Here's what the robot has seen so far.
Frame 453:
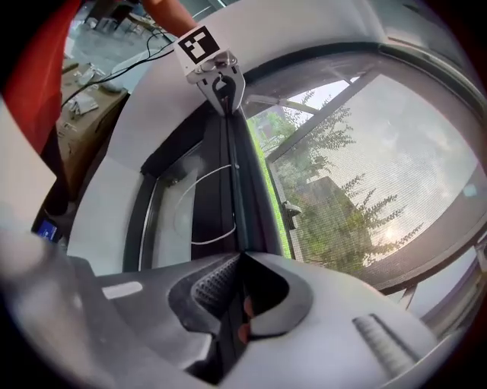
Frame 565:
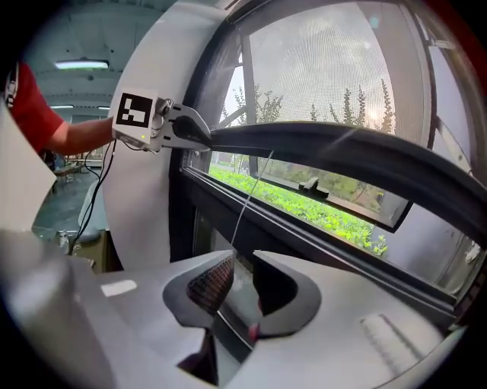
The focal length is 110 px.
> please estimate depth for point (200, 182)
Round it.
About 10 in.
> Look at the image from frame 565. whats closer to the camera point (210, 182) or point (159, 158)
The nearer one is point (210, 182).
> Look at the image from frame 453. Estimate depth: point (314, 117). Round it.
Roughly 16 in from the viewpoint.
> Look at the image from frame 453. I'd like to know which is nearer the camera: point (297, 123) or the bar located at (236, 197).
Should be the bar located at (236, 197).
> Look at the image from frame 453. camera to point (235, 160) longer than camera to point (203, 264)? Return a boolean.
true
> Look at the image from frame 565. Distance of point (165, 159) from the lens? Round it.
The camera is 14 in from point (165, 159).
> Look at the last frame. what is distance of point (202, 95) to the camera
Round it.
It's about 13 in away.
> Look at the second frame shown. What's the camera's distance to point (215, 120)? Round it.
17 in from the camera.
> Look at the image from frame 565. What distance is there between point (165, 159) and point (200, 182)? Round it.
They're about 9 in apart.
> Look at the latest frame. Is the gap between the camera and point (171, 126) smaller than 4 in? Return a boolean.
false
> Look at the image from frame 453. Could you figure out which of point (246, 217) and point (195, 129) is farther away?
It's point (195, 129).
